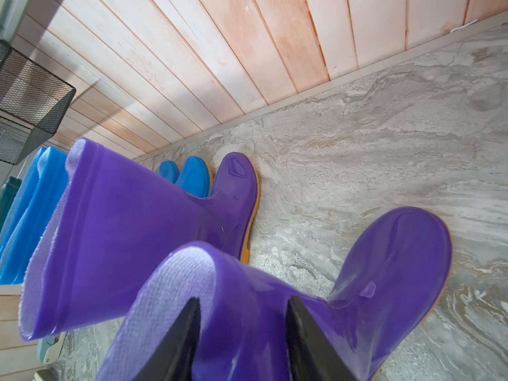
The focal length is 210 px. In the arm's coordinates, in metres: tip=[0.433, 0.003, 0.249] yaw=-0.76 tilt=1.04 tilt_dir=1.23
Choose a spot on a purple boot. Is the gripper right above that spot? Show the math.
Purple boot: at (396, 267)
Going straight down, the gripper lands at: (350, 303)
Offset right in the picture ≈ 0.057 m
Offset up in the picture ≈ 0.032 m
Picture right, in the arm's axes = (cos(yaw), sin(yaw)) = (cos(-0.76), sin(-0.76)) = (0.725, -0.689)
Picture up, in the arm's axes = (-sin(yaw), cos(yaw)) = (0.689, 0.725)
Move = offset right × picture right + offset up × picture up = 0.057 × (0.725, -0.689) + 0.032 × (0.689, 0.725) = (0.063, -0.016) m
Goal = tip + move = (0.433, 0.003) + (0.063, -0.016) = (0.496, -0.013) m
Length of the move = √(0.063² + (-0.016)²) = 0.065 m
Lined up (within 0.02 m)? 0.065 ≥ 0.02, so no
